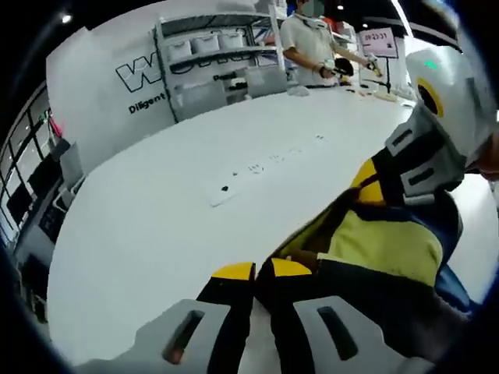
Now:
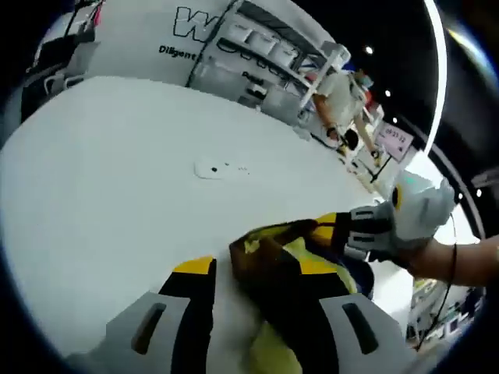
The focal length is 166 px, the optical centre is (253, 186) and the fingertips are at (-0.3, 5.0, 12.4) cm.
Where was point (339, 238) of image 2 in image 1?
[392, 190]
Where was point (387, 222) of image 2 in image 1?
[434, 133]
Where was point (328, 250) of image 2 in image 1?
[389, 208]
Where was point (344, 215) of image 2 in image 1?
[381, 155]
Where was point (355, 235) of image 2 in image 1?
[409, 176]
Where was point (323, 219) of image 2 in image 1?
[362, 175]
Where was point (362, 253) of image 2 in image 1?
[429, 196]
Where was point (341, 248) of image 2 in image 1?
[401, 202]
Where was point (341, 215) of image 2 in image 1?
[379, 157]
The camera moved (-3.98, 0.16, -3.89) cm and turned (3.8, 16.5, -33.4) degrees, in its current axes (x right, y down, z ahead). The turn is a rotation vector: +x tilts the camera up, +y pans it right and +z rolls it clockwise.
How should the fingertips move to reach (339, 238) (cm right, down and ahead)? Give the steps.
Same point in image 1: (392, 190)
Lens distortion: too large to triangulate
Depth by eye: about 17.7 cm
Right of the camera: about 10.6 cm
Down from the camera: about 6.3 cm
Offset = (right, down, depth) - fingertips = (10.6, 6.3, 17.7) - (-0.3, 5.0, 12.4) = (10.9, 1.3, 5.3) cm
Would the fingertips close on that exact spot? no
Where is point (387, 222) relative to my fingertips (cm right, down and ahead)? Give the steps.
Same point in image 1: (434, 133)
Lens distortion: too large to triangulate
Depth by eye: about 15.7 cm
Right of the camera: about 17.1 cm
Down from the camera: about 4.6 cm
Offset = (right, down, depth) - fingertips = (17.1, 4.6, 15.7) - (-0.3, 5.0, 12.4) = (17.4, -0.4, 3.3) cm
Would the fingertips close on that exact spot? no
